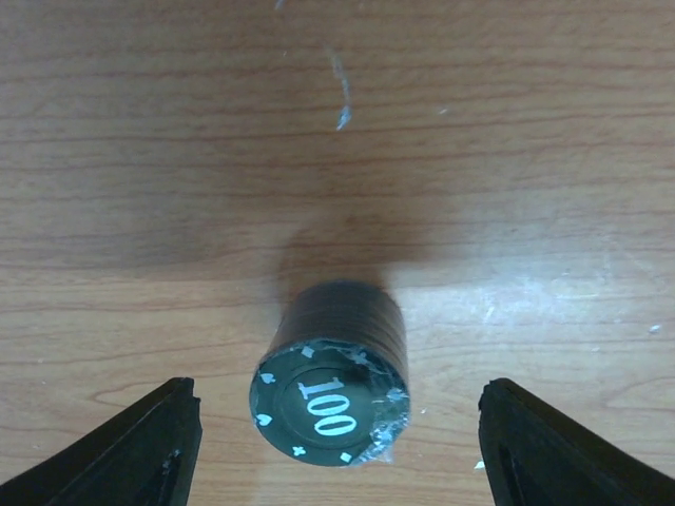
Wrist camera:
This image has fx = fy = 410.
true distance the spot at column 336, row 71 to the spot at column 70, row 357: 12.8 centimeters
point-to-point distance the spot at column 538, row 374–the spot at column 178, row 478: 10.9 centimeters
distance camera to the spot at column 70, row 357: 14.0 centimeters
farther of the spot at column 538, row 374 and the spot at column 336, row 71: the spot at column 538, row 374
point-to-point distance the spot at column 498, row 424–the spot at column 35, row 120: 13.8 centimeters
